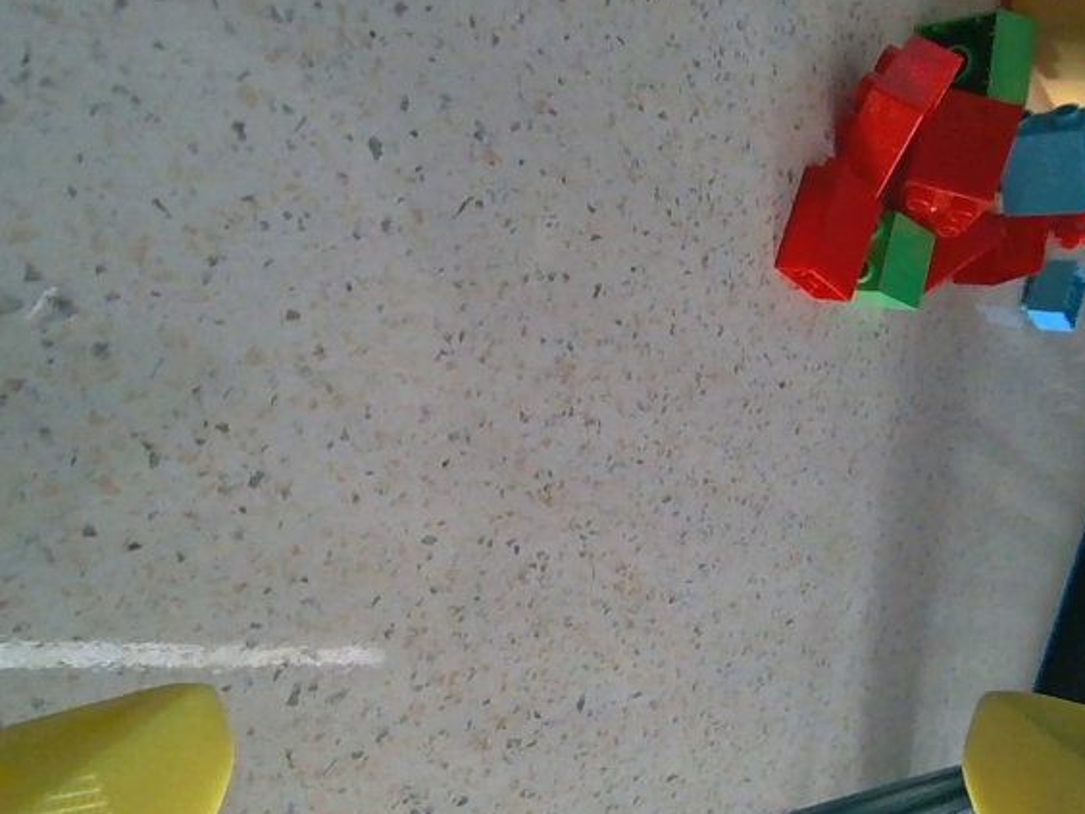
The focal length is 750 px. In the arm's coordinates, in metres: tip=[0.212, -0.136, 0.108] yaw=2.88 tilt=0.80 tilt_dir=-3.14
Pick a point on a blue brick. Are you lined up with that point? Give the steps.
Blue brick: at (1060, 154)
Where the gripper would land if it went straight down: (275, 519)
Offset right in the image ≈ 0.298 m
Offset up in the image ≈ 0.088 m
Image right, in the arm's axes = (cos(yaw), sin(yaw)) = (cos(2.88), sin(2.88)) = (-0.966, 0.259)
Image up, in the arm's axes = (-sin(yaw), cos(yaw)) = (-0.259, -0.966)
Move = offset right × image right + offset up × image up = 0.298 × (-0.966, 0.259) + 0.088 × (-0.259, -0.966) = (-0.311, -0.008) m
Target = tip + move = (0.212, -0.136) + (-0.311, -0.008) = (-0.099, -0.144) m
Length of the move = √((-0.311)² + (-0.008)²) = 0.311 m
Lined up (within 0.02 m)? 0.311 ≥ 0.02, so no
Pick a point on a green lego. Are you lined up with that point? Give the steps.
Green lego: at (993, 39)
Where the gripper would land if it went straight down: (275, 519)
Offset right in the image ≈ 0.264 m
Offset up in the image ≈ 0.127 m
Image right, in the arm's axes = (cos(yaw), sin(yaw)) = (cos(2.88), sin(2.88)) = (-0.966, 0.259)
Image up, in the arm's axes = (-sin(yaw), cos(yaw)) = (-0.259, -0.966)
Move = offset right × image right + offset up × image up = 0.264 × (-0.966, 0.259) + 0.127 × (-0.259, -0.966) = (-0.288, -0.054) m
Target = tip + move = (0.212, -0.136) + (-0.288, -0.054) = (-0.076, -0.190) m
Length of the move = √((-0.288)² + (-0.054)²) = 0.293 m
Lined up (within 0.02 m)? 0.293 ≥ 0.02, so no
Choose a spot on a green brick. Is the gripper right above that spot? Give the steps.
Green brick: at (899, 258)
Where the gripper would land if it went straight down: (275, 519)
Offset right in the image ≈ 0.242 m
Offset up in the image ≈ 0.049 m
Image right, in the arm's axes = (cos(yaw), sin(yaw)) = (cos(2.88), sin(2.88)) = (-0.966, 0.259)
Image up, in the arm's axes = (-sin(yaw), cos(yaw)) = (-0.259, -0.966)
Move = offset right × image right + offset up × image up = 0.242 × (-0.966, 0.259) + 0.049 × (-0.259, -0.966) = (-0.246, 0.015) m
Target = tip + move = (0.212, -0.136) + (-0.246, 0.015) = (-0.034, -0.121) m
Length of the move = √((-0.246)² + 0.015²) = 0.246 m
Lined up (within 0.02 m)? 0.246 ≥ 0.02, so no
